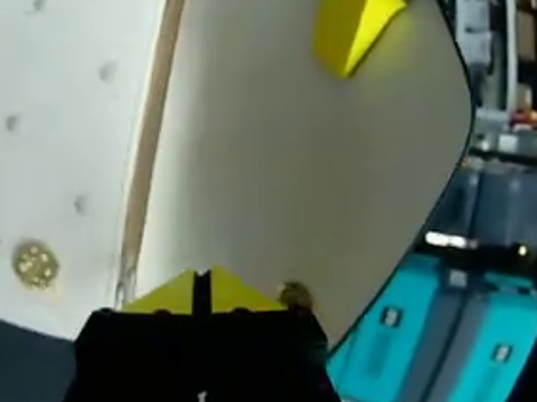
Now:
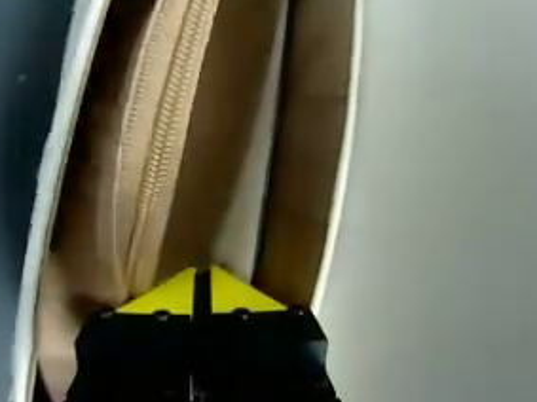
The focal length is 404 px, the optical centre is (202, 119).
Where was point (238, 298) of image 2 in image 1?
on the gripper
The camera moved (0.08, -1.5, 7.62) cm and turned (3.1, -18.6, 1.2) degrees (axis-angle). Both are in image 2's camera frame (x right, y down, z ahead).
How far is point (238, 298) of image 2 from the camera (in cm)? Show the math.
Match in image 1: it moves with the camera, so can't triangulate
Estimated depth ~ 9.2 cm
